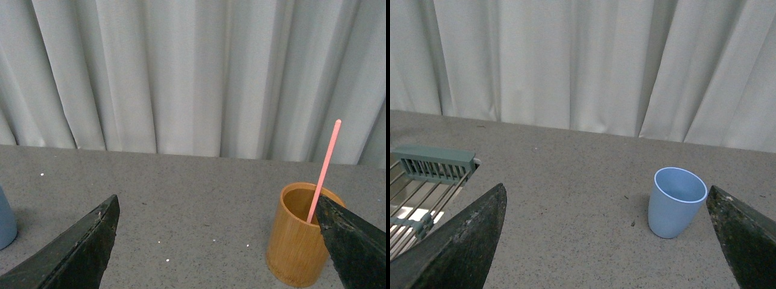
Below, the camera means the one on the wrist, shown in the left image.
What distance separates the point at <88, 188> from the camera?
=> roughly 20.9 inches
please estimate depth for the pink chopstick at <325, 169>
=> roughly 12.7 inches
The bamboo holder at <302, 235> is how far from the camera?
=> roughly 11.4 inches
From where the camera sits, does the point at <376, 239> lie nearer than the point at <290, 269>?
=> yes
